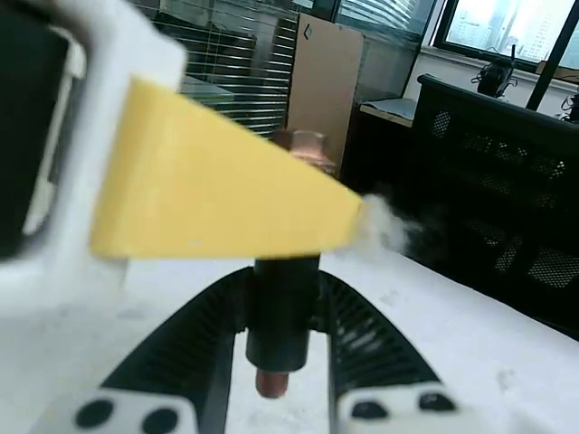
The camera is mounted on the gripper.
Query: Compute the norm of the vector from the surface at x=516, y=188 to the surface at x=116, y=381.
Result: ~51.4 centimetres
Query: Which is farther from the spot the photo was taken from, the sleeve @ x=282, y=308 or the surface at x=304, y=89?
Result: The surface at x=304, y=89
Query: Is the surface at x=470, y=362 nearer to the point the photo was taken from than the surface at x=116, y=381? Write 1 for yes and 0 for no.
Result: 0
Query: Ranking the surface at x=120, y=404 and the surface at x=491, y=102 by distance from the camera, which comes out farther?
Result: The surface at x=491, y=102
Query: please estimate depth for the surface at x=517, y=188
Result: ~49.1 centimetres
